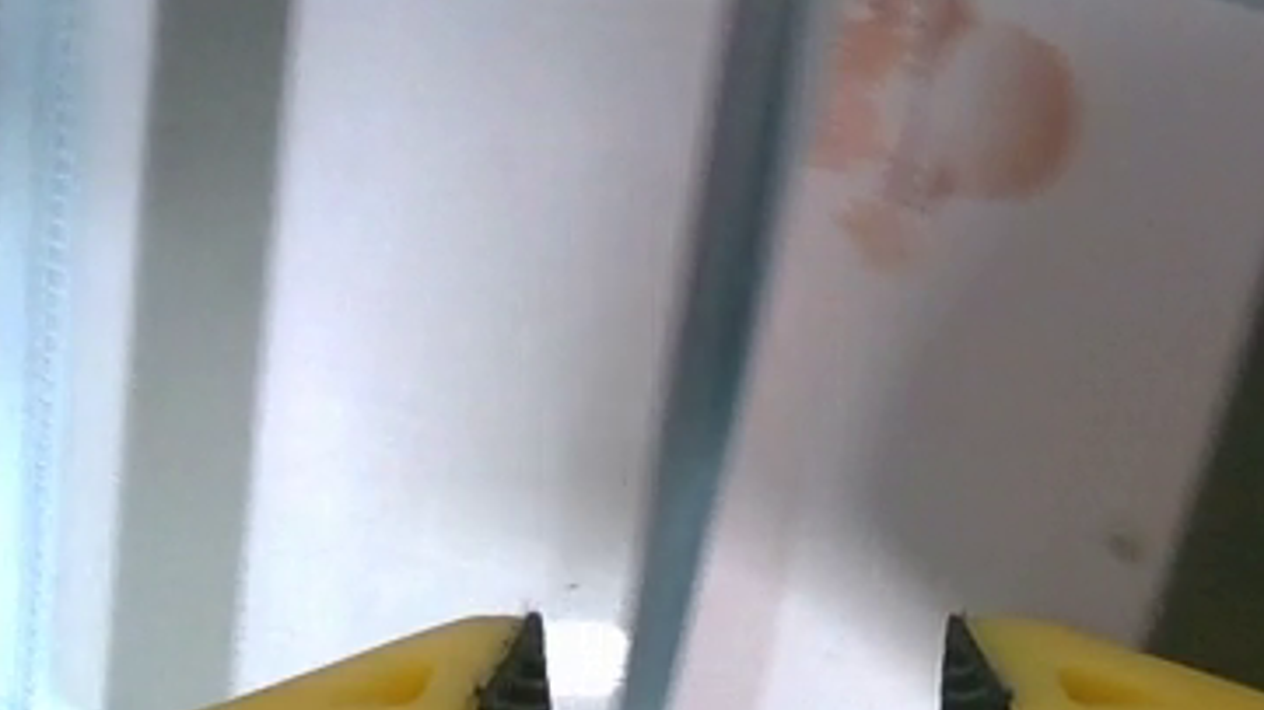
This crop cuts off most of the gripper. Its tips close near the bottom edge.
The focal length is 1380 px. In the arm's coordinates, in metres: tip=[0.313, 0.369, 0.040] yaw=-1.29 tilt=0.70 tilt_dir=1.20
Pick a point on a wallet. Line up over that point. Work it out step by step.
Wallet: pixel (453, 169)
Spot straight below the gripper: (875, 603)
Gap right in the image ≈ -0.033 m
Gap up in the image ≈ 0.034 m
Image right, in the arm's axes = (cos(yaw), sin(yaw)) = (cos(-1.29), sin(-1.29)) = (0.277, -0.961)
Image up, in the arm's axes = (-sin(yaw), cos(yaw)) = (0.961, 0.277)
Move = gap right × image right + gap up × image up = -0.033 × (0.277, -0.961) + 0.034 × (0.961, 0.277) = (0.024, 0.041) m
Target = tip + move = (0.313, 0.369) + (0.024, 0.041) = (0.337, 0.410) m
Distance to move = √(0.024² + 0.041²) = 0.048 m
Lined up to begin with (within 0.02 m)? 0.048 ≥ 0.02, so no
